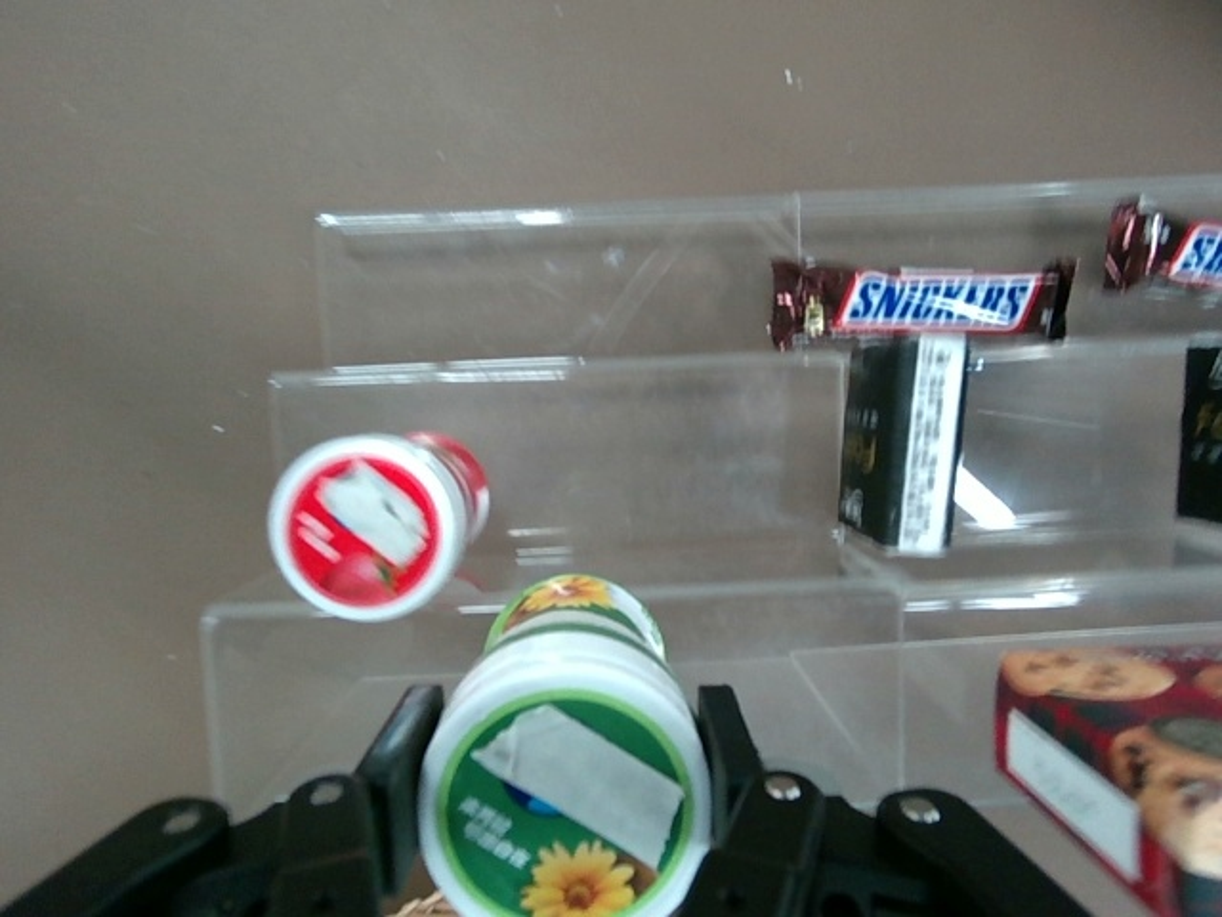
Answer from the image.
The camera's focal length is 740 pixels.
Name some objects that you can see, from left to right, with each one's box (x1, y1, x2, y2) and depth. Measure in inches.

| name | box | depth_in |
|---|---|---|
| clear acrylic display shelf | [202, 176, 1222, 913] | 11.9 |
| red and white container | [267, 432, 489, 621] | 8.4 |
| Snickers candy bar | [769, 260, 1077, 350] | 13.4 |
| black box | [838, 334, 968, 556] | 9.8 |
| red cookie box | [995, 646, 1222, 917] | 7.4 |
| Snickers candy bar | [1104, 199, 1222, 290] | 13.6 |

